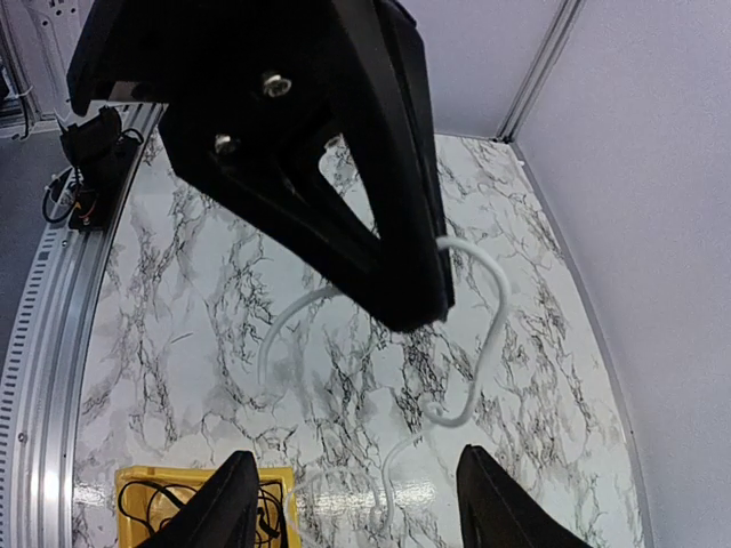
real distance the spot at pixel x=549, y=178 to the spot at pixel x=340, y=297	19.2 inches
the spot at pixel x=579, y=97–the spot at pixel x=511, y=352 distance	18.6 inches
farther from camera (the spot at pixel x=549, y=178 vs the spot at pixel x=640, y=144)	The spot at pixel x=549, y=178
